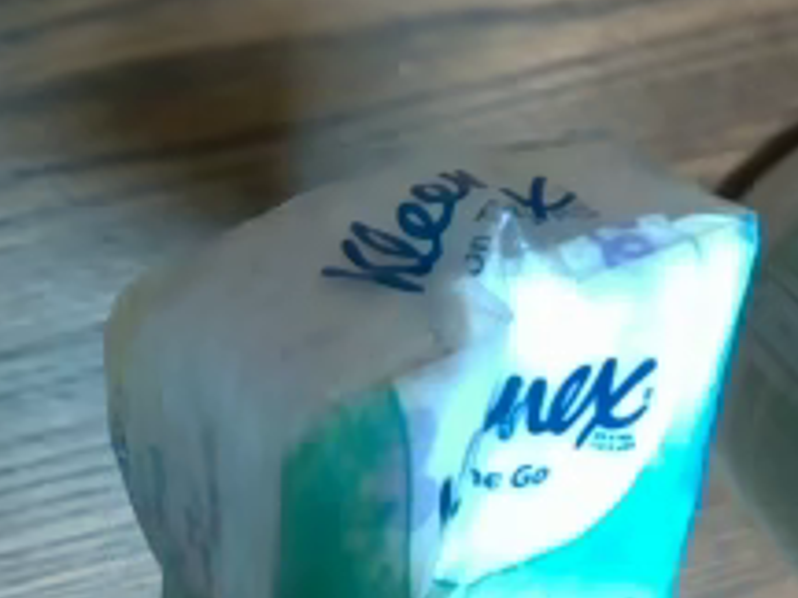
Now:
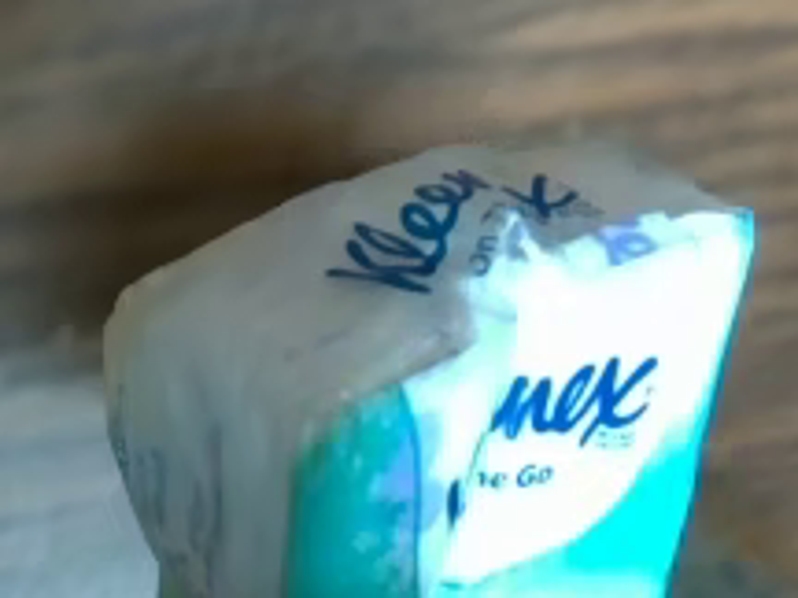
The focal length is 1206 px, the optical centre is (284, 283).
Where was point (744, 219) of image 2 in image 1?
moved
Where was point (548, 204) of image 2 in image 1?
on the gripper
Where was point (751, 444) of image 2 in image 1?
out of view
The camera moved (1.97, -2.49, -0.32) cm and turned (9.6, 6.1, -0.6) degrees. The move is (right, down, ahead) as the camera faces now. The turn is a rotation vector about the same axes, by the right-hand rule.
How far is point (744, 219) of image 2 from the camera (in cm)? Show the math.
Match in image 1: it moved, so can't triangulate
Depth: about 9.0 cm
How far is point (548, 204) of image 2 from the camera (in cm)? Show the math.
Match in image 1: it moves with the camera, so can't triangulate
Depth: about 8.8 cm
